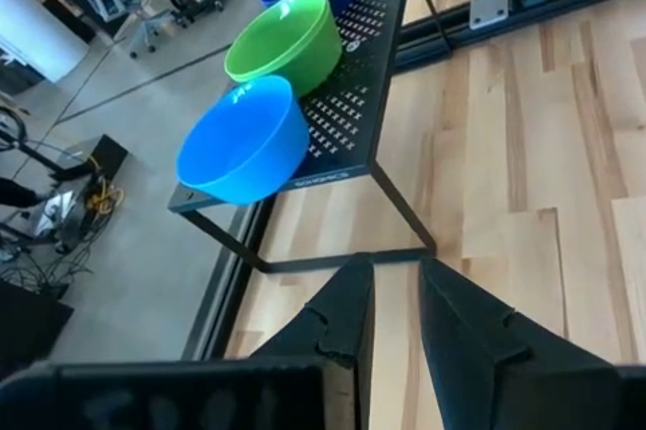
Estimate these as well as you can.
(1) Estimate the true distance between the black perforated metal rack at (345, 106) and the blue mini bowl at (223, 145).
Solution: 12.1cm
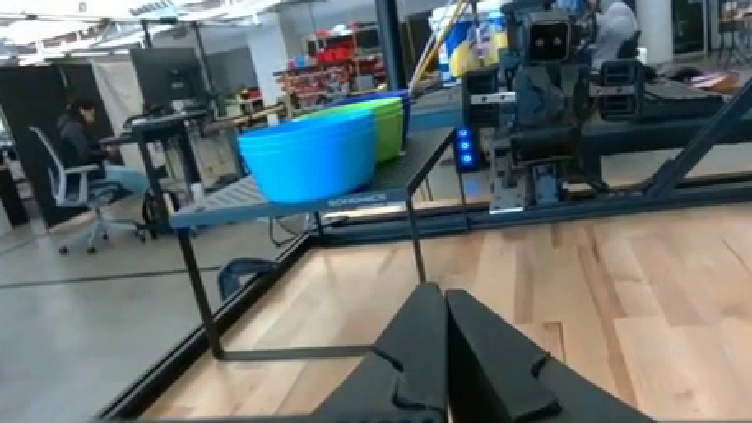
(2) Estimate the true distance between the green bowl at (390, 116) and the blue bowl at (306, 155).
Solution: 13.7cm
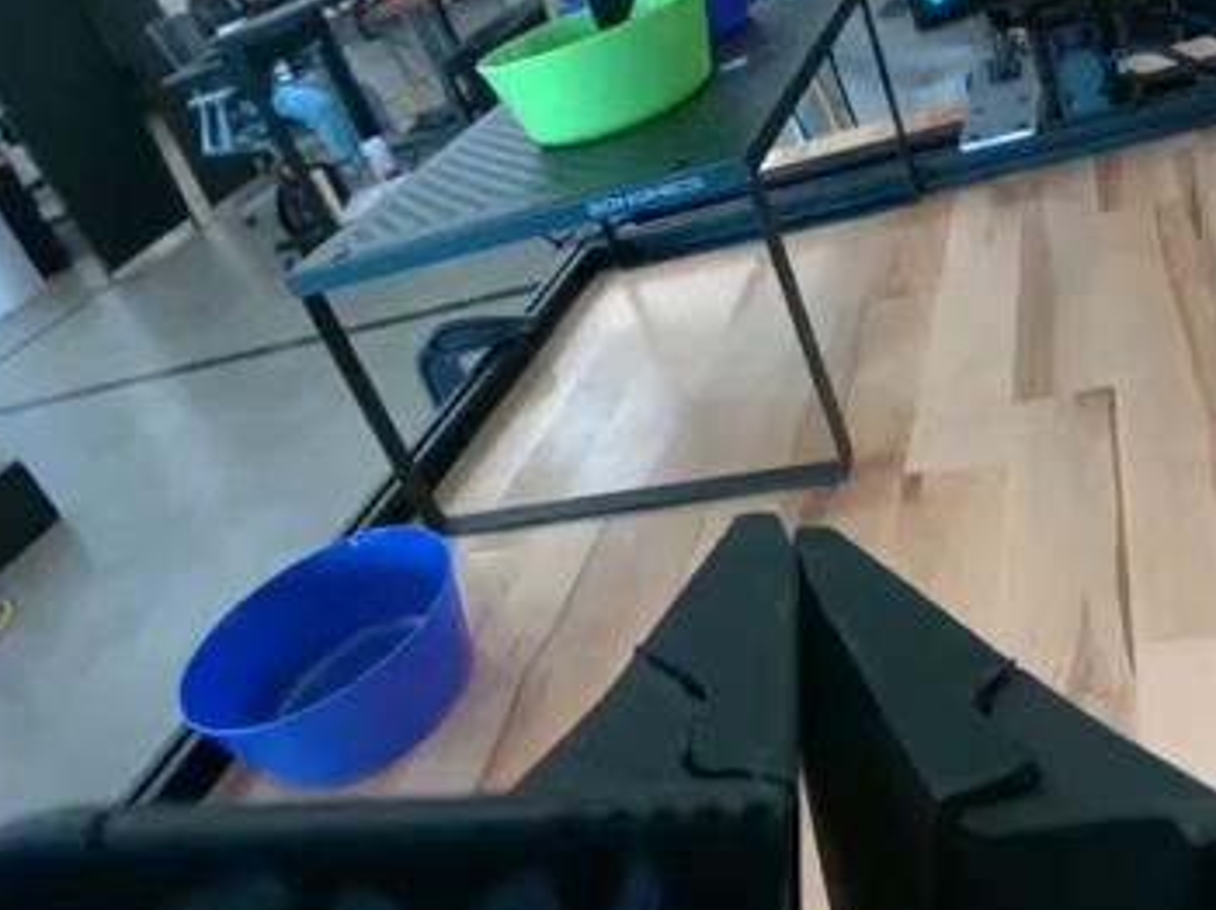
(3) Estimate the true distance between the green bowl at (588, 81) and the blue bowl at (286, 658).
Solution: 29.3cm
